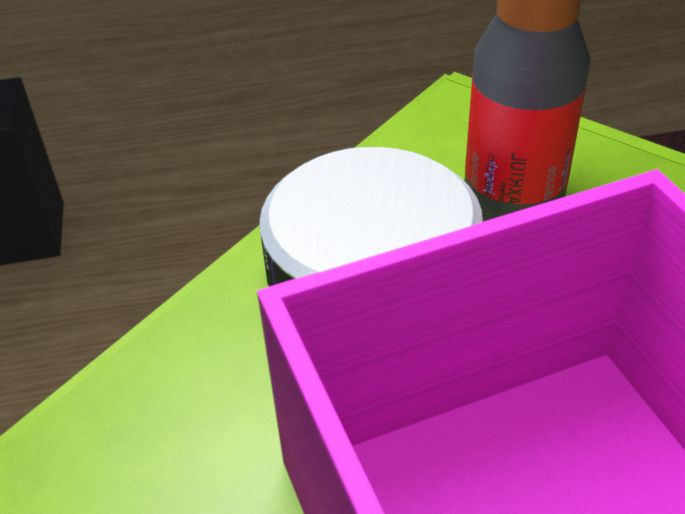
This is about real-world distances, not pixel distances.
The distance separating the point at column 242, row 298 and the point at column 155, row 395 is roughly 0.2 ft.
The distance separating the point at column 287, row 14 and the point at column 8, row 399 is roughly 5.3 ft.
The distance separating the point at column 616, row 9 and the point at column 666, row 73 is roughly 1.3 ft.
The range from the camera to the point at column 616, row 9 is 9.0 ft.
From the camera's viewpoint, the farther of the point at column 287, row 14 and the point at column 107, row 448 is the point at column 287, row 14.
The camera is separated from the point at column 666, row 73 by 8.1 ft.
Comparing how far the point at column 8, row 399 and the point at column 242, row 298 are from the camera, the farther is the point at column 8, row 399.
